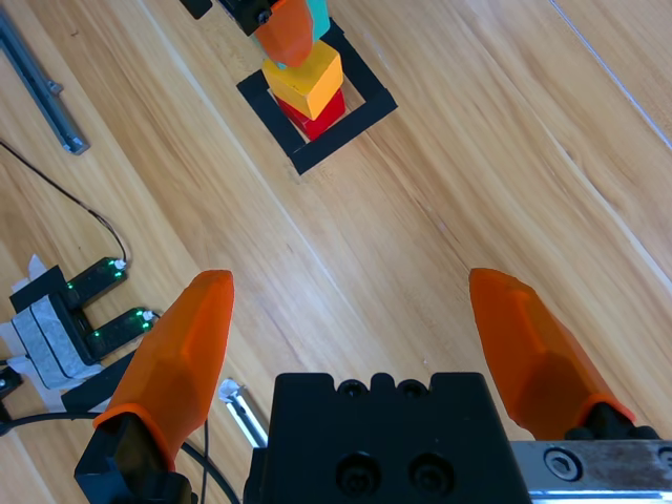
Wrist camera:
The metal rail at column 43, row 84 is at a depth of 36.7 cm.
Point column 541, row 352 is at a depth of 10.2 cm.
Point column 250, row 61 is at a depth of 36.5 cm.
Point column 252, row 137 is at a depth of 36.1 cm.
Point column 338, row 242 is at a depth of 34.9 cm.
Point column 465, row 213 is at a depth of 34.0 cm.
